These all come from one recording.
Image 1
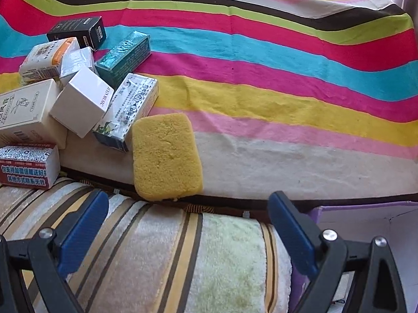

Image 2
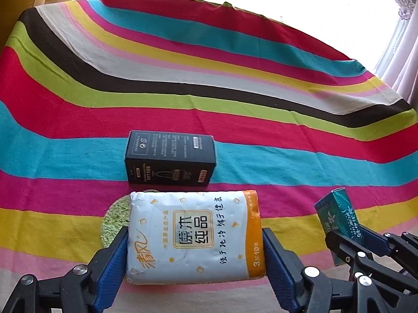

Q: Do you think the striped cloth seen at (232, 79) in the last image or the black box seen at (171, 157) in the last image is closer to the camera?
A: Looks like the black box.
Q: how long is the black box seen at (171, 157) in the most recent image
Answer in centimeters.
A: I'd put the black box seen at (171, 157) in the most recent image at 8.1 centimeters.
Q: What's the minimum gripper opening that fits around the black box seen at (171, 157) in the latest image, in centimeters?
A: That'd be about 5.2 centimeters.
